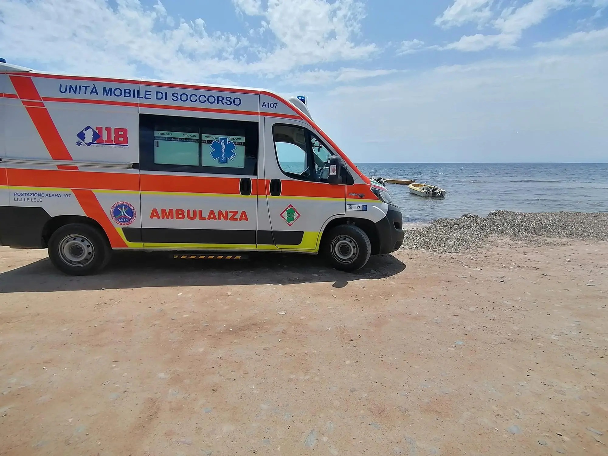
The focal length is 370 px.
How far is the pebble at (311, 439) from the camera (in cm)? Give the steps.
Endpoints: (314, 429), (308, 447)
True span ≈ 12.3 cm
Apparent span = √((314 - 308)² + (447 - 429)²) = 19 px
Depth = focal length · true span / apparent span = 370 · 12.3 / 19 = 239.5 cm
